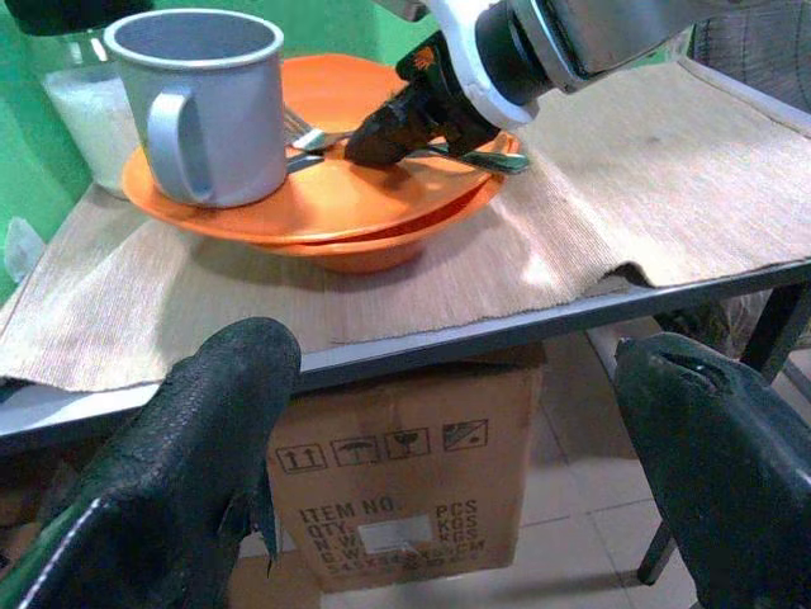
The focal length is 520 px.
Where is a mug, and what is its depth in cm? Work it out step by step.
Position in the image: (198, 69)
Opposite edges: (132, 109), (282, 106)
Size in pixels = sqrt((282 - 132)^2 + (109 - 106)^2) = 150 px
Real size: about 7.1 cm
Distance from the camera = focal length * real size / size in pixels = 520 * 7.1 / 150 = 24.6 cm
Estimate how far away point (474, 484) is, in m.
0.63
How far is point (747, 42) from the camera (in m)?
0.62
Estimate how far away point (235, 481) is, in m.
0.07
